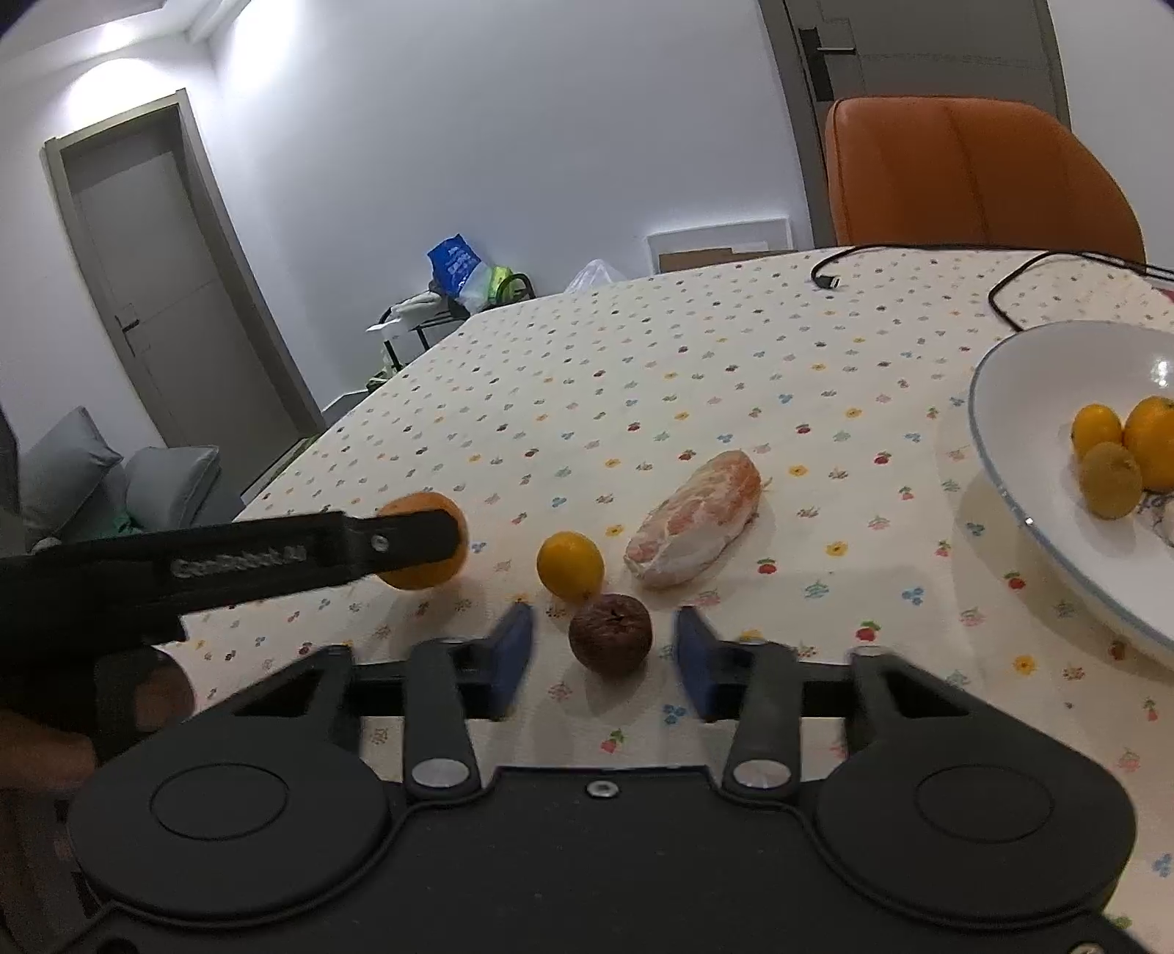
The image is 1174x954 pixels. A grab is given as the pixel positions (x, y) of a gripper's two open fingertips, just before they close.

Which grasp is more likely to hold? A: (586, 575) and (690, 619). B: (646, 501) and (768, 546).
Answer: B

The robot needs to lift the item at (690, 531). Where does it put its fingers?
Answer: [[646, 504], [761, 547]]

